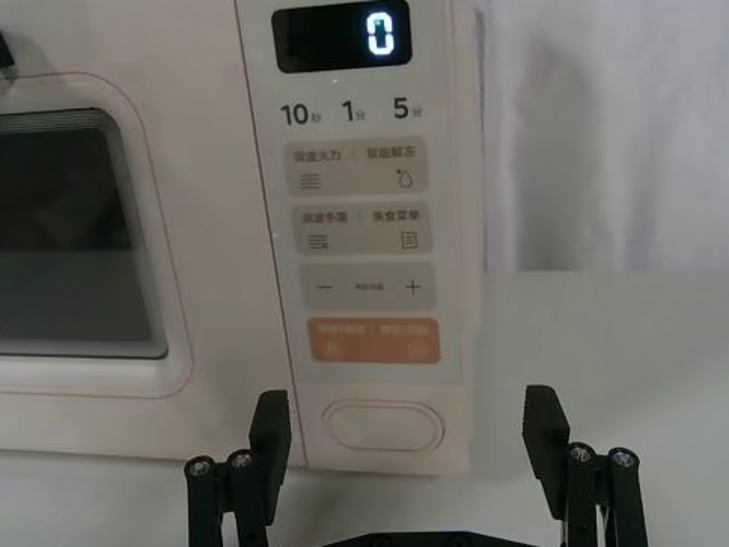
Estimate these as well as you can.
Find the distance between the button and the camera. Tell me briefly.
The button sits about 27.6cm away.
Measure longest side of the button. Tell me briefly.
around 5.6cm
